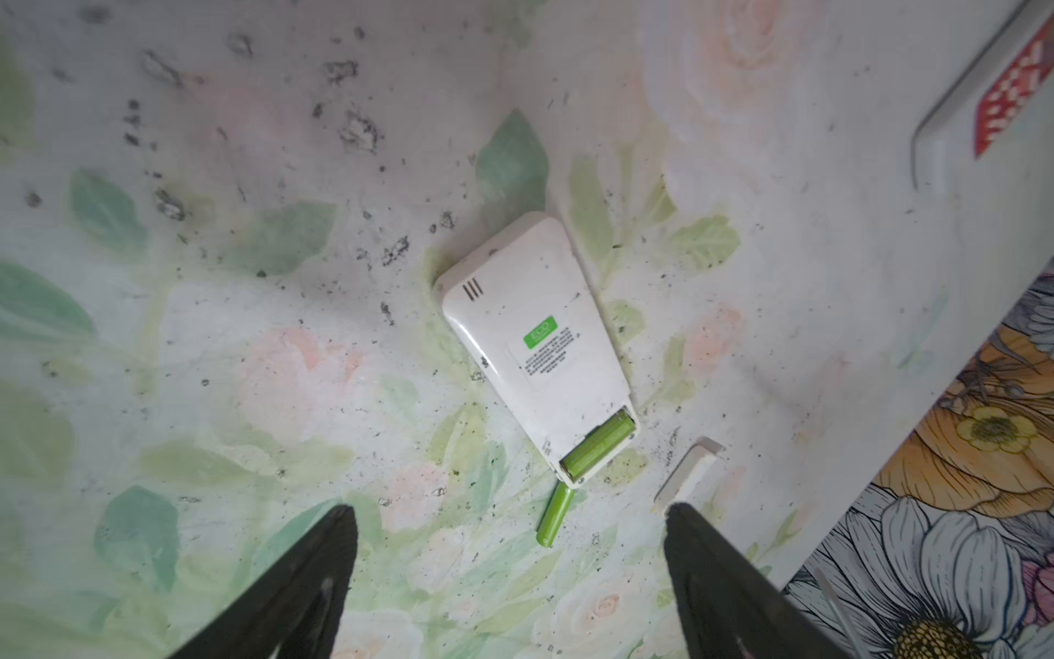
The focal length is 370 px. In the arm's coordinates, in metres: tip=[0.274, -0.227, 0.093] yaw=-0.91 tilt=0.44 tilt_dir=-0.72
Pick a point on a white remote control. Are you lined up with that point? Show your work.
White remote control: at (536, 337)
Spot straight below the gripper: (433, 378)
Error right in the picture ≈ 0.040 m
Error up in the picture ≈ 0.019 m
Picture right, in the arm's axes = (cos(yaw), sin(yaw)) = (cos(-0.91), sin(-0.91)) = (0.614, -0.790)
Picture up, in the arm's axes = (-sin(yaw), cos(yaw)) = (0.790, 0.614)
Move = error right · picture right + error up · picture up = 0.040 · (0.614, -0.790) + 0.019 · (0.790, 0.614) = (0.040, -0.020) m
Target = tip + move = (0.274, -0.227) + (0.040, -0.020) = (0.314, -0.247) m
Length of the move = √(0.040² + (-0.020)²) = 0.045 m
Lined up (within 0.02 m)? 0.045 ≥ 0.02, so no
